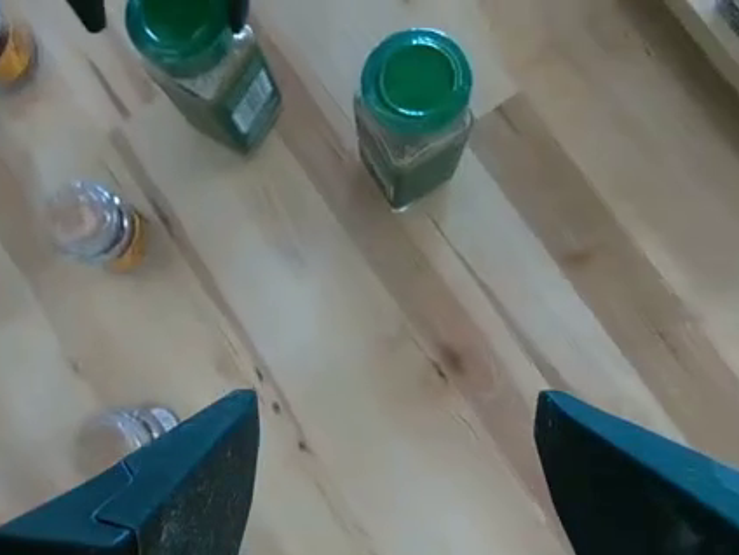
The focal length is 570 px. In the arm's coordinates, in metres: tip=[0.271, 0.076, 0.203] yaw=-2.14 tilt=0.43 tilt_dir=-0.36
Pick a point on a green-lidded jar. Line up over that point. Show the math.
Green-lidded jar: pixel (415, 79)
Spot straight below the gripper: (400, 373)
Error right in the image ≈ 0.006 m
Error up in the image ≈ 0.120 m
Image right, in the arm's axes = (cos(yaw), sin(yaw)) = (cos(-2.14), sin(-2.14)) = (-0.539, -0.842)
Image up, in the arm's axes = (-sin(yaw), cos(yaw)) = (0.842, -0.539)
Move = error right · image right + error up · image up = 0.006 · (-0.539, -0.842) + 0.120 · (0.842, -0.539) = (0.098, -0.070) m
Target = tip + move = (0.271, 0.076) + (0.098, -0.070) = (0.369, 0.006) m
Length of the move = √(0.098² + (-0.070)²) = 0.120 m
Lined up before the move (within 0.02 m)? 0.120 ≥ 0.02, so no
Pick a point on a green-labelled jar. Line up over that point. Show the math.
Green-labelled jar: pixel (190, 35)
Spot straight below the gripper: (400, 373)
Error right in the image ≈ -0.086 m
Error up in the image ≈ 0.141 m
Image right, in the arm's axes = (cos(yaw), sin(yaw)) = (cos(-2.14), sin(-2.14)) = (-0.539, -0.842)
Image up, in the arm's axes = (-sin(yaw), cos(yaw)) = (0.842, -0.539)
Move = error right · image right + error up · image up = -0.086 · (-0.539, -0.842) + 0.141 · (0.842, -0.539) = (0.165, -0.004) m
Target = tip + move = (0.271, 0.076) + (0.165, -0.004) = (0.436, 0.072) m
Length of the move = √(0.165² + (-0.004)²) = 0.165 m
Lined up before the move (within 0.02 m)? 0.165 ≥ 0.02, so no
